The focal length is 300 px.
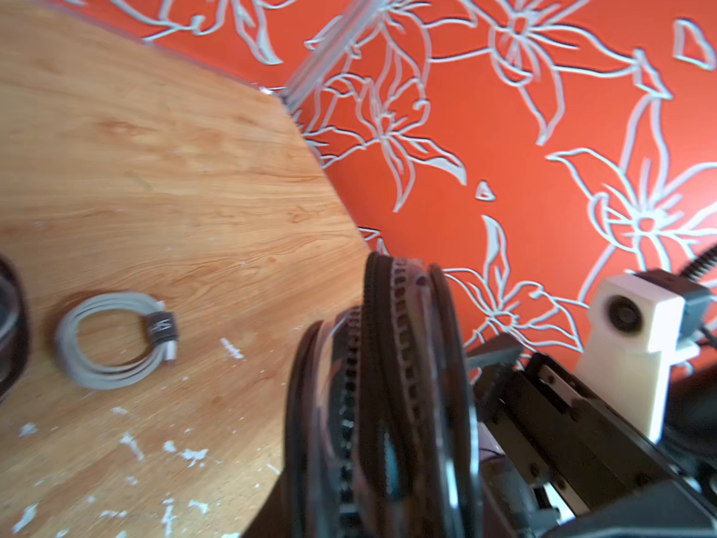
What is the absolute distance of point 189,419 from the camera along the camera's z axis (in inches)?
10.60

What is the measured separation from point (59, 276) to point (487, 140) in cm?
63.8

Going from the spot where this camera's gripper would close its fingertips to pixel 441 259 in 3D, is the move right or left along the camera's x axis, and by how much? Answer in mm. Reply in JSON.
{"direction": "right", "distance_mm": 184}

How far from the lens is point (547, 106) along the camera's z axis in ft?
1.71

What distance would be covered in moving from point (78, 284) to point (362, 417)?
291mm

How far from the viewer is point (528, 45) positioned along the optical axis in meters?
0.52

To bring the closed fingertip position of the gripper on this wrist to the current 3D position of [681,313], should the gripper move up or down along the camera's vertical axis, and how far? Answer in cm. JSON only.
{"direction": "up", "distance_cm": 2.3}

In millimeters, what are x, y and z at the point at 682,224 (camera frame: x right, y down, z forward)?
(560, -71, 465)

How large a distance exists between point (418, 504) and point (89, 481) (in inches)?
9.94

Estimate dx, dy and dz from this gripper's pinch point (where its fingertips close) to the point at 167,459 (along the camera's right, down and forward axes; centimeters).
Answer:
(-15.2, 8.7, 15.1)

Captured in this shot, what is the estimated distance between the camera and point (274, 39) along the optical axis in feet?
1.96

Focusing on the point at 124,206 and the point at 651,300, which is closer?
the point at 651,300

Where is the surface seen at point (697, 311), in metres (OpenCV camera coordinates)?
(0.203, 0.024, 0.162)

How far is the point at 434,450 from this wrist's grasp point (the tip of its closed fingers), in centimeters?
3.5

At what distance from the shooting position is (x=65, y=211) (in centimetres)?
27.9

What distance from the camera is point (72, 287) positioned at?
257 millimetres

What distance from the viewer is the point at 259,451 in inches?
11.63

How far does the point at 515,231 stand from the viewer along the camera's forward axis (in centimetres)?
59.1

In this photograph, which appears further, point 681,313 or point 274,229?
point 274,229

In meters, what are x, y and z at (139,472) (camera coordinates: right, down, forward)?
(-0.152, 0.133, 0.232)

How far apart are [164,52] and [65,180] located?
11.61 inches

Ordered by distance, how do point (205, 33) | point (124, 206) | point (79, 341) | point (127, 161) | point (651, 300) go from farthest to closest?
point (205, 33), point (127, 161), point (124, 206), point (79, 341), point (651, 300)

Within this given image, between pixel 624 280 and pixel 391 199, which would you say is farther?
pixel 391 199

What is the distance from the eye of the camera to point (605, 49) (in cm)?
46.6

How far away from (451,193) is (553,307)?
1.004ft

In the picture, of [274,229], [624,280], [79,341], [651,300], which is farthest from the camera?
[274,229]

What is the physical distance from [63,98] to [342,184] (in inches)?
19.55
